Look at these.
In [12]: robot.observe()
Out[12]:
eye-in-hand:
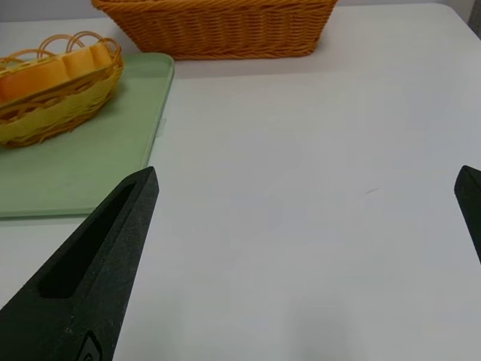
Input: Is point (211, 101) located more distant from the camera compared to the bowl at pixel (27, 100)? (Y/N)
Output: Y
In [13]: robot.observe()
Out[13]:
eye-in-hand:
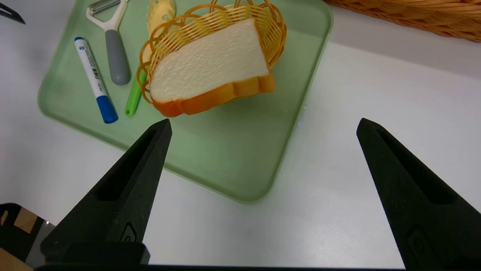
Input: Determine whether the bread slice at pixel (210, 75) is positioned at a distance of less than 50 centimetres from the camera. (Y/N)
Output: Y
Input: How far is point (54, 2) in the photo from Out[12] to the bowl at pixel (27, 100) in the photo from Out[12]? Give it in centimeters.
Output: 37.2
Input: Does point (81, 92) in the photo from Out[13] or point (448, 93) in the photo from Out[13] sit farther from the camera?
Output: point (81, 92) in the photo from Out[13]
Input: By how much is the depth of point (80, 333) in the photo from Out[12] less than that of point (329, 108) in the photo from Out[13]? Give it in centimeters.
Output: 22.0
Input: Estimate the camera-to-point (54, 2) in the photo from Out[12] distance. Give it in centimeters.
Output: 64.2
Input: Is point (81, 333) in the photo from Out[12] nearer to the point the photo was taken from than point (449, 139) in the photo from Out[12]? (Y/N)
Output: Y
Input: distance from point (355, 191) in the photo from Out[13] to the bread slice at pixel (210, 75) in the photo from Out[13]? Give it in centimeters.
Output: 20.4
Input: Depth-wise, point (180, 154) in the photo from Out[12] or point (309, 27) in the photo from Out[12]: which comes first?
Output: point (180, 154) in the photo from Out[12]
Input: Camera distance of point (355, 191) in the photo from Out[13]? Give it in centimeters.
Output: 27.6
